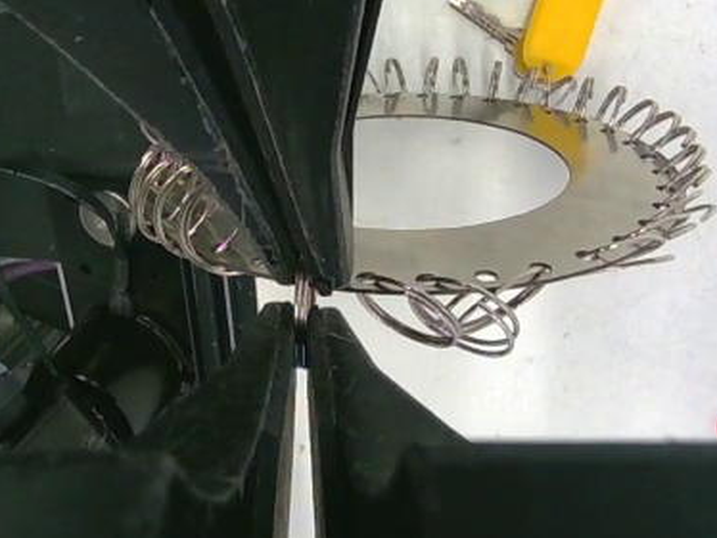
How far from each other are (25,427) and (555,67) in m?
0.23

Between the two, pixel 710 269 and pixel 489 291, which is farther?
pixel 710 269

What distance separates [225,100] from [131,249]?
0.29m

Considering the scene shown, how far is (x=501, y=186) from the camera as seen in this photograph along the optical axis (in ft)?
1.03

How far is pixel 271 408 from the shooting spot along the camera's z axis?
0.302ft

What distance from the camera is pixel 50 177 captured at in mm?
350

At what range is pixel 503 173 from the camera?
0.31m

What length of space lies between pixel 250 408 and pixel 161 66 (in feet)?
0.14

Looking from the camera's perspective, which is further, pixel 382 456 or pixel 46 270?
pixel 46 270

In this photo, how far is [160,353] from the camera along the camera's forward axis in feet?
1.20

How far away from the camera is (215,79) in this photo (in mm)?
88

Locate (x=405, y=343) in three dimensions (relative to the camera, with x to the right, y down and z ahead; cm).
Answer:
(2.2, 3.5, 36.4)

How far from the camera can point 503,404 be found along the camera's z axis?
0.37 metres

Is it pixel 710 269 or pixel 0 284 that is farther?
pixel 0 284

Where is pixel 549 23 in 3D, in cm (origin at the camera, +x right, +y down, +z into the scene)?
(6.8, -8.8, 27.1)

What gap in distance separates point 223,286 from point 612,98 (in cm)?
20.0

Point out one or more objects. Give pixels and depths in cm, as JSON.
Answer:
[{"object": "yellow key", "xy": [562, 8], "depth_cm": 26.8}]

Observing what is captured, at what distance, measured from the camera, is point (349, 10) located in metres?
0.08
